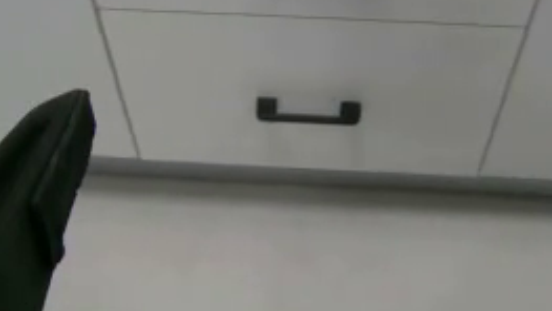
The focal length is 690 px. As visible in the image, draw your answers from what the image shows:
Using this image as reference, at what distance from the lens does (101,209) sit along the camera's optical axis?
84.5 centimetres

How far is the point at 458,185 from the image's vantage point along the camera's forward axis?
832 mm

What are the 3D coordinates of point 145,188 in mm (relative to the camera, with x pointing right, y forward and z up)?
(-159, 862, -40)

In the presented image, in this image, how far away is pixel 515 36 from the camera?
0.588 m

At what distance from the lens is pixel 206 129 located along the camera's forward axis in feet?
2.344

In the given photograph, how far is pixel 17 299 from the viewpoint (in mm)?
96

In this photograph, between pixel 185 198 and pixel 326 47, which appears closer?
pixel 326 47

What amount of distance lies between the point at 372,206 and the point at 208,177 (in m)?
0.203

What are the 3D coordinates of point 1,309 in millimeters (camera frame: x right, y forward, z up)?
(-35, 90, -20)

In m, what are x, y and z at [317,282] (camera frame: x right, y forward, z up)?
(0.048, 0.776, -0.143)

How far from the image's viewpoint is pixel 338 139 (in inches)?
27.99

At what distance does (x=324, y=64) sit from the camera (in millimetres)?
633

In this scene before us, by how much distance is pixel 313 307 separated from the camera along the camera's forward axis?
759mm

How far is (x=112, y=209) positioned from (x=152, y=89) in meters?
0.223

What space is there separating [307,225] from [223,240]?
0.100 meters

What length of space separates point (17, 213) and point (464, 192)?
791 millimetres

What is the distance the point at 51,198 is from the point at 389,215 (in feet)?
2.430

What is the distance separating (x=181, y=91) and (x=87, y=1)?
0.124 meters

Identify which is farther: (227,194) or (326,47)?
(227,194)

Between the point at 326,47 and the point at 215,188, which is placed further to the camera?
the point at 215,188

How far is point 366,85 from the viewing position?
64.7cm
